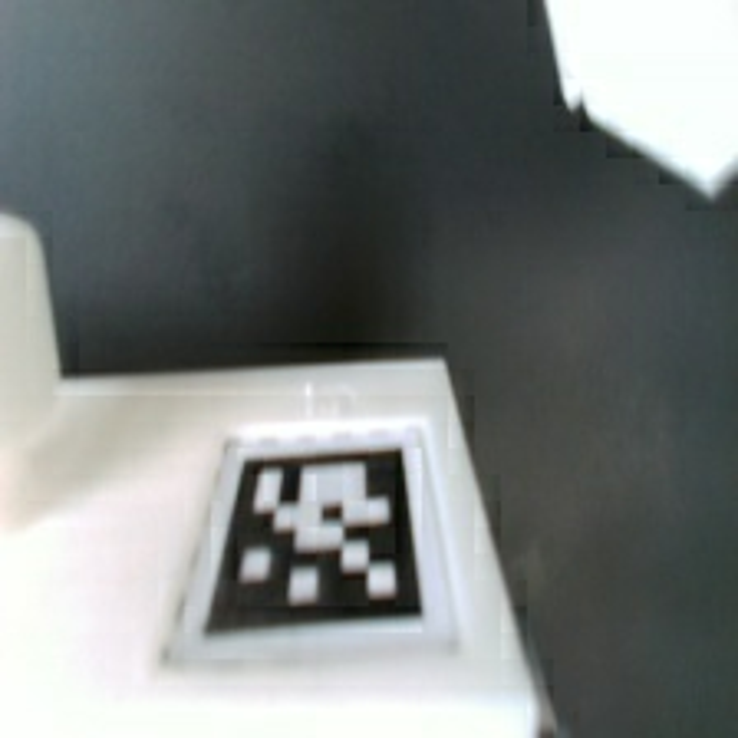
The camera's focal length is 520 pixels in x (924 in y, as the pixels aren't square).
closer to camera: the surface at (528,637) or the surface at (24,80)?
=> the surface at (24,80)
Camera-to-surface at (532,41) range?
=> 9.8 centimeters
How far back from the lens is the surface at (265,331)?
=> 10.8 centimeters
